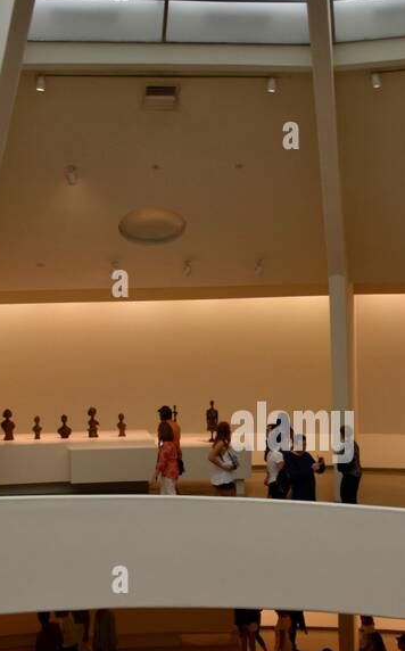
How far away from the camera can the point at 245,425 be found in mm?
27986

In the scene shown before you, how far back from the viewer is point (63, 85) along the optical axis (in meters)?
22.5

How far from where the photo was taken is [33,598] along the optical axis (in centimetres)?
2057

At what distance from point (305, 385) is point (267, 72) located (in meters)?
8.89

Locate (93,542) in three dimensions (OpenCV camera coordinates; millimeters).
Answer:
(-1699, 3370, 20703)

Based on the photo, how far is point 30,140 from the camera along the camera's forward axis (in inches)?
911

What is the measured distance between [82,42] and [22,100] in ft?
4.69

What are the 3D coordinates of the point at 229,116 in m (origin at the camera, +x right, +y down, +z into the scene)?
(0.47, -3.50, 23.18)

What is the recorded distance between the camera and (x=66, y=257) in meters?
25.5

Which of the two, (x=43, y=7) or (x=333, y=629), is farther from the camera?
(x=333, y=629)

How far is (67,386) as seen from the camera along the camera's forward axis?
28.6 m

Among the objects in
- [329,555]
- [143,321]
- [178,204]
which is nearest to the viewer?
[329,555]

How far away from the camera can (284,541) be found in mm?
20644

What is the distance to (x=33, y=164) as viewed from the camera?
2355cm

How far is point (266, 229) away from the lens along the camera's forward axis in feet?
83.2

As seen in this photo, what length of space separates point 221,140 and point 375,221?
3.34m

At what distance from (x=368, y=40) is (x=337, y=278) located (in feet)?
15.0

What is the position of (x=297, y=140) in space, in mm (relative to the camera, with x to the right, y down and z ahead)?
(1648, -3154, 23425)

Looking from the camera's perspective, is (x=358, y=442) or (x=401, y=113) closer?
(x=401, y=113)

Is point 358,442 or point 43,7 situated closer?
point 43,7

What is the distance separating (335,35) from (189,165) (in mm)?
3524

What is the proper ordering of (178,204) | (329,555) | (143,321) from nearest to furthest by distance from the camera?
(329,555) → (178,204) → (143,321)

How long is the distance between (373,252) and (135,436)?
6.02 meters
